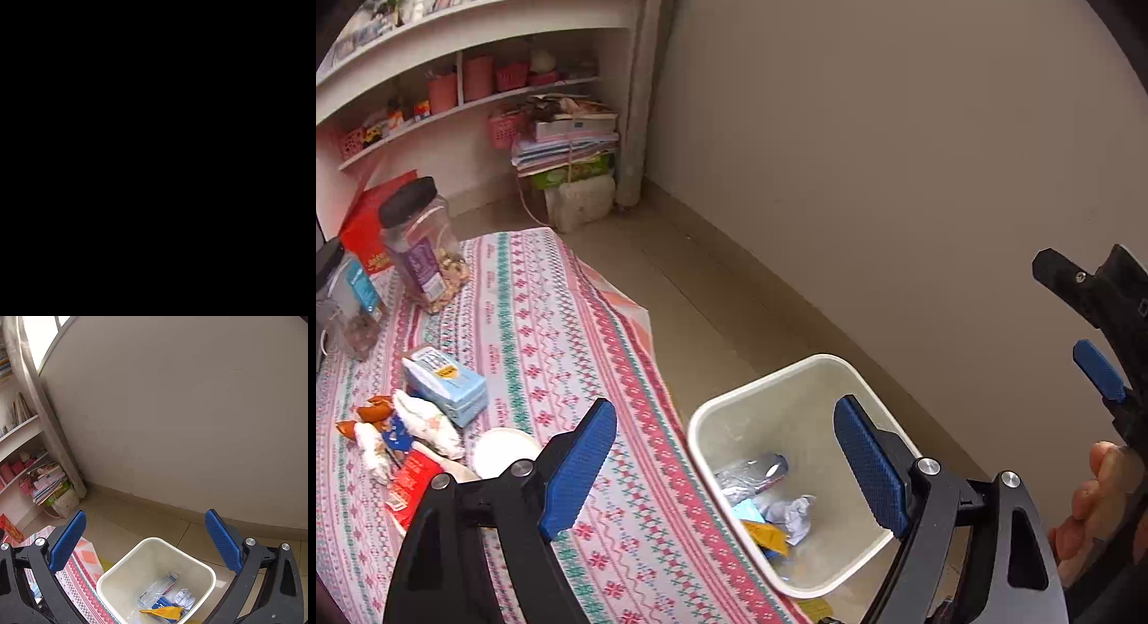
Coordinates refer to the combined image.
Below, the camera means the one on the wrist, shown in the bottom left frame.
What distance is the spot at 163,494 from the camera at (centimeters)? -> 64.2 centimeters
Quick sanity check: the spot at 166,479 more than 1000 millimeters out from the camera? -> no
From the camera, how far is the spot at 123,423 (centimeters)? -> 52.8 centimeters
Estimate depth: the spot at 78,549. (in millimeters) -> 408 millimeters
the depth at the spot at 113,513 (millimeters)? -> 844 millimeters
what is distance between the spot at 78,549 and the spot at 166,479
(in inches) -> 16.9 inches
